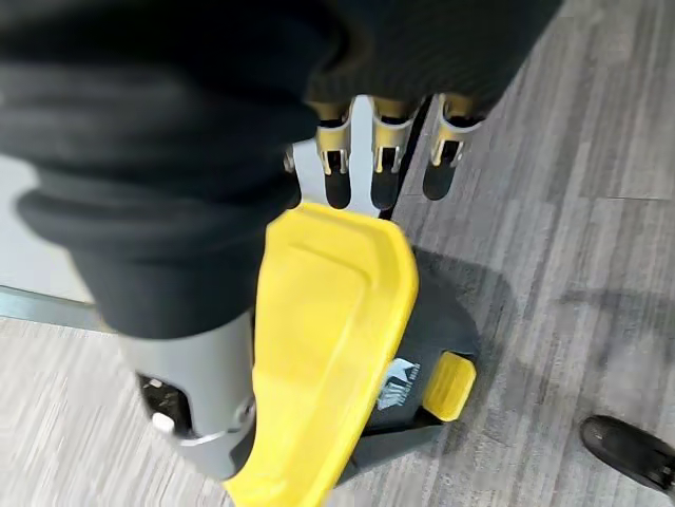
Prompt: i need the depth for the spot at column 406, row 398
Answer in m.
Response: 0.480 metres

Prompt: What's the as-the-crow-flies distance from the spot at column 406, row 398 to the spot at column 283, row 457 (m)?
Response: 0.207 metres

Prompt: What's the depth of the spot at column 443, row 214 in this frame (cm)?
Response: 76.9 centimetres

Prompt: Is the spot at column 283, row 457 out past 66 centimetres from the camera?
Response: nope

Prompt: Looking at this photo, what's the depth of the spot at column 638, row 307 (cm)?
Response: 52.5 centimetres

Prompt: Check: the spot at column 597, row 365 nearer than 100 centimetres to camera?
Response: yep

